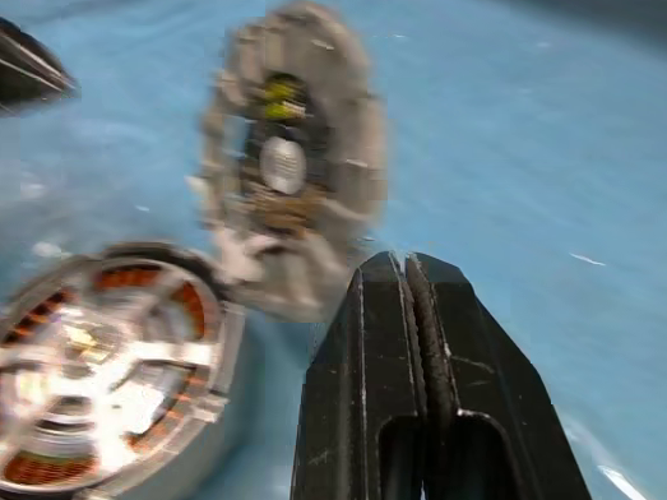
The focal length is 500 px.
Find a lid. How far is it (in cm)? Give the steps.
Pixel: (293, 160)
Opposite edges: (292, 1), (292, 319)
Size in pixels = 319 - 1 = 318 px
Actual size: about 8.9 cm
Depth = focal length * actual size / size in pixels = 500 * 8.9 / 318 = 14.0 cm
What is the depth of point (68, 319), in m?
0.17
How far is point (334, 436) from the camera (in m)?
0.06
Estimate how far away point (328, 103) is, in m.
0.13
